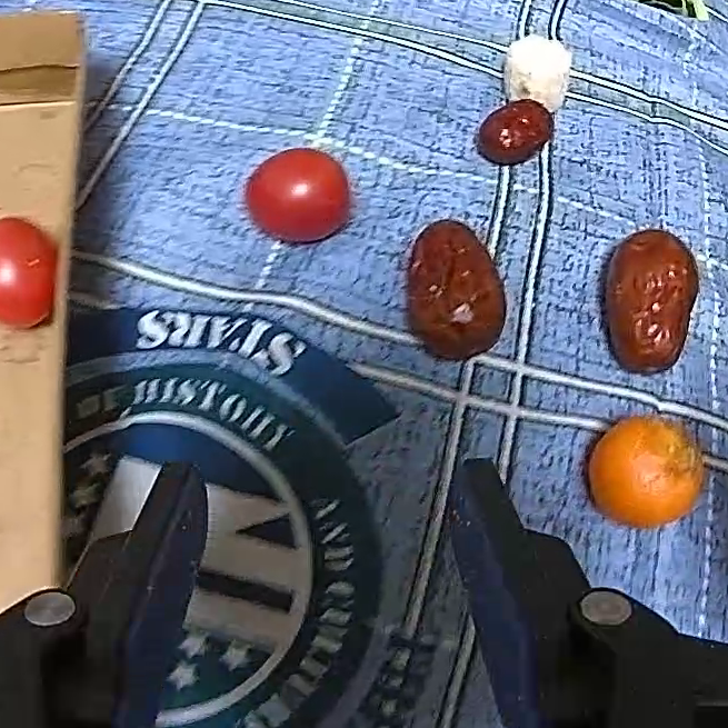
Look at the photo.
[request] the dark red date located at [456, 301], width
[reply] 0.03 m
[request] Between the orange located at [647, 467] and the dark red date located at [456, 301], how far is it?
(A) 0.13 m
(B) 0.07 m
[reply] (B)
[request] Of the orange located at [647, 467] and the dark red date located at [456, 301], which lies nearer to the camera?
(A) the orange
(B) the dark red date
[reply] (A)
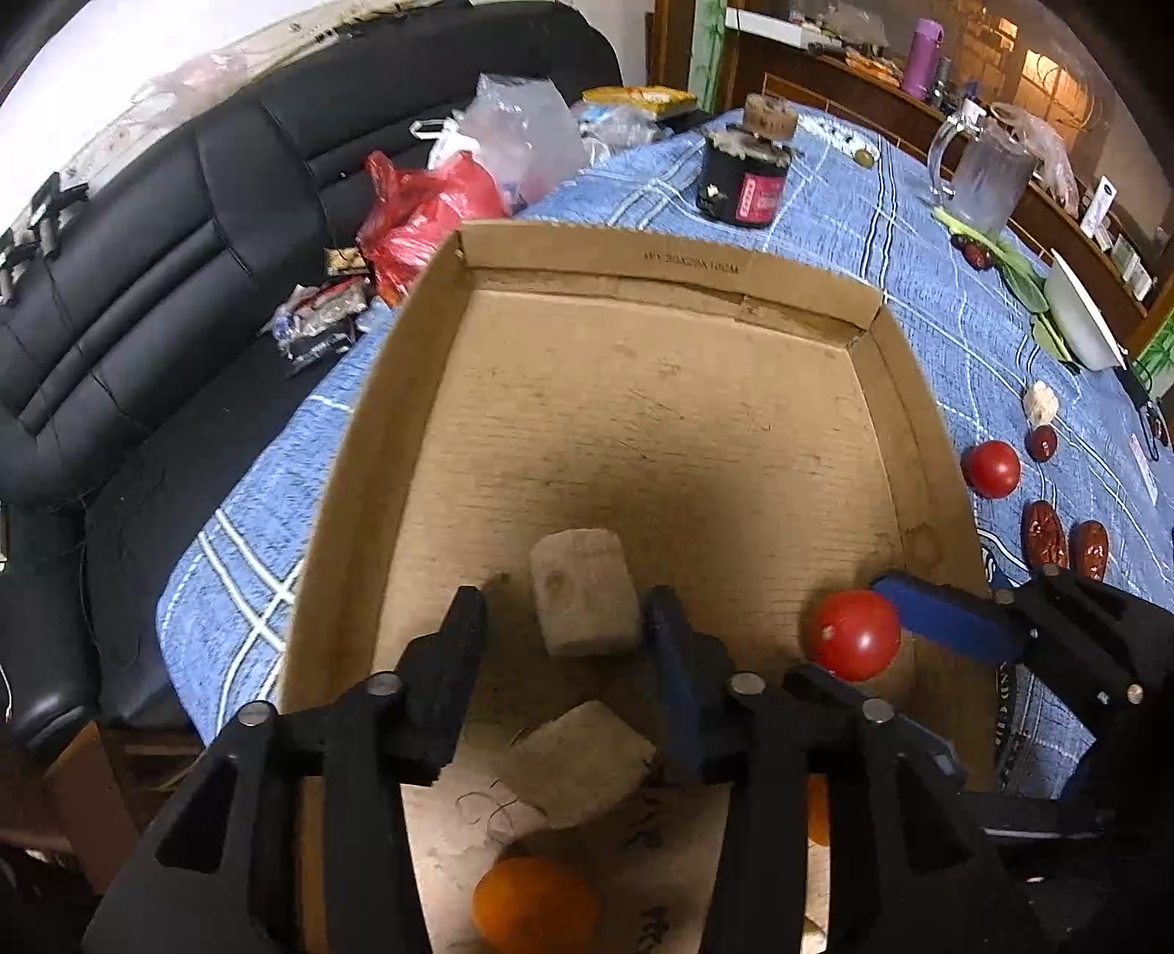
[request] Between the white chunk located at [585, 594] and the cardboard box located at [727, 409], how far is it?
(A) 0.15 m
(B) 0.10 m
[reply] (B)
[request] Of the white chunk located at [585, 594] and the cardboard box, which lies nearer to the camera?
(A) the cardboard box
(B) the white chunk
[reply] (B)
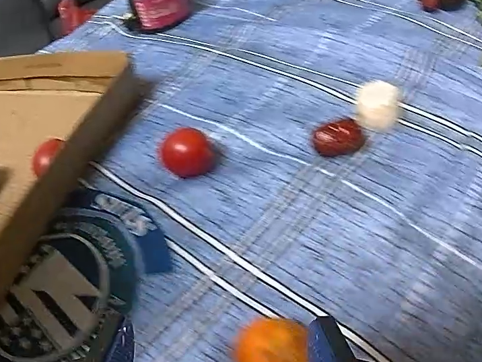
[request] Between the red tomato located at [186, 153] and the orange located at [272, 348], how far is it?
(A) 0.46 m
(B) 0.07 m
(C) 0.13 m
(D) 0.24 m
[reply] (C)
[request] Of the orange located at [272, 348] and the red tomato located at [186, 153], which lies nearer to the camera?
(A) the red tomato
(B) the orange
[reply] (B)
